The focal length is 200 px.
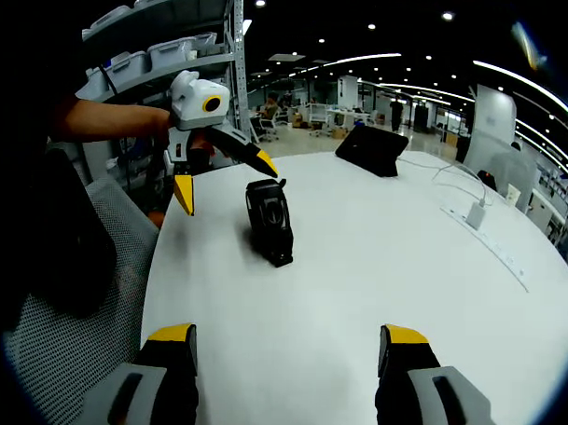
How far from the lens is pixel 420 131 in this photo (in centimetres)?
423.2

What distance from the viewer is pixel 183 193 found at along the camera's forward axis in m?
0.203

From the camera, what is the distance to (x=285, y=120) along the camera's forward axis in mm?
5143

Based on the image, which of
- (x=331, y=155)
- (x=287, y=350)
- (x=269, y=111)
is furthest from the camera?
(x=269, y=111)

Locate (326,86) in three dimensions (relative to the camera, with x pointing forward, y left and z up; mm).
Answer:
(4966, -1245, 3831)

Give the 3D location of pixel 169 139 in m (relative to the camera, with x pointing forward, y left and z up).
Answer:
(0.220, 0.153, 0.101)

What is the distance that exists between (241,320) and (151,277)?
0.517 ft

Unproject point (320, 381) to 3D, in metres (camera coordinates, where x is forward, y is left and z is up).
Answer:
(0.120, -0.031, -0.143)

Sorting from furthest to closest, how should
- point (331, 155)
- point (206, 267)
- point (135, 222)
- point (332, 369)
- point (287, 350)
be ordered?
1. point (331, 155)
2. point (135, 222)
3. point (206, 267)
4. point (287, 350)
5. point (332, 369)

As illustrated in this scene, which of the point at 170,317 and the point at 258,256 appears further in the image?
the point at 258,256

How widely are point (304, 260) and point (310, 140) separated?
12.972ft

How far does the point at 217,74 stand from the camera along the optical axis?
41.25 inches

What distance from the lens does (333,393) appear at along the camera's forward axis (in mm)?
109

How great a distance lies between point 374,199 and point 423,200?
0.459ft

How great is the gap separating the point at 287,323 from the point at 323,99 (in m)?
6.204

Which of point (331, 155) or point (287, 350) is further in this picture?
point (331, 155)

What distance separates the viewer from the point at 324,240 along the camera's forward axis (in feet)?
0.920

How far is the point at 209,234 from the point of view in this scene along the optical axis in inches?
12.12

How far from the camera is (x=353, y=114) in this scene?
4040 mm

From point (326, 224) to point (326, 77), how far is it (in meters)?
6.213

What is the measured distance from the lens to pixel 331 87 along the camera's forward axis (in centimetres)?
494.9

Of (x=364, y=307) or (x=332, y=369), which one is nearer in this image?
(x=332, y=369)

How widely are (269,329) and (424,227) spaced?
31.3cm
